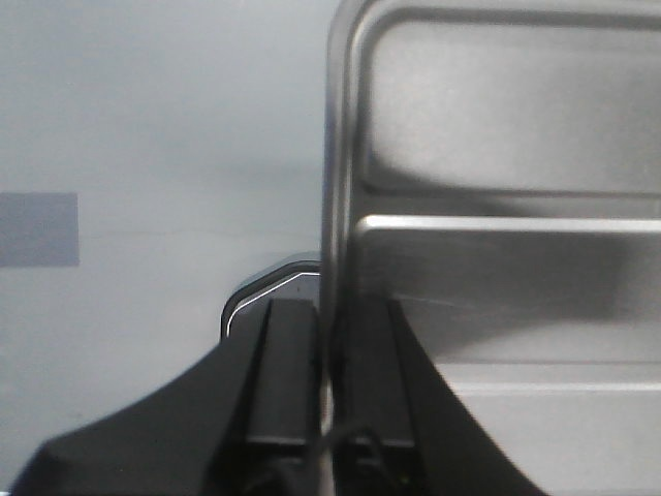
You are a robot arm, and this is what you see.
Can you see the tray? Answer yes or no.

Yes

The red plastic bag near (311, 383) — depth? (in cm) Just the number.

Can't see any red plastic bag

